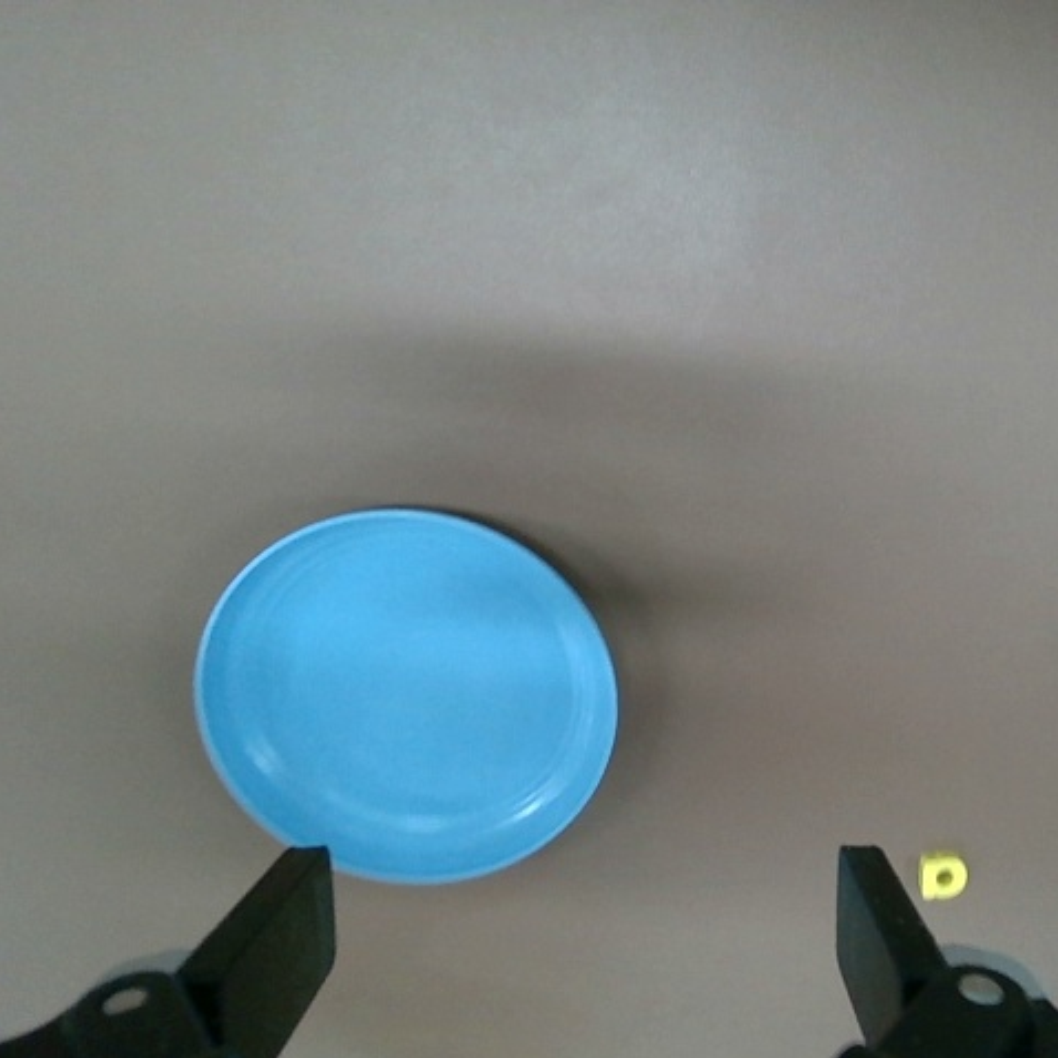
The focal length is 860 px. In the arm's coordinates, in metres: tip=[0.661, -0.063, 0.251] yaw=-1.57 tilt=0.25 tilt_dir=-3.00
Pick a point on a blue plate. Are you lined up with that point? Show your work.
Blue plate: pixel (406, 693)
Going straight down, the gripper lands at: (600, 494)
Error right in the picture: about -0.100 m
Error up in the picture: about -0.098 m
Picture right, in the arm's axes = (cos(yaw), sin(yaw)) = (cos(-1.57), sin(-1.57)) = (0.001, -1.000)
Picture up, in the arm's axes = (-sin(yaw), cos(yaw)) = (1.000, 0.001)
Move = error right * picture right + error up * picture up = -0.100 * (0.001, -1.000) + (-0.098) * (1.000, 0.001) = (-0.098, 0.100) m
New position = tip + move = (0.661, -0.063) + (-0.098, 0.100) = (0.563, 0.037) m
Distance to move = sqrt((-0.098)^2 + 0.100^2) = 0.140 m
Lined up (within 0.02 m)? 0.140 >= 0.02, so no
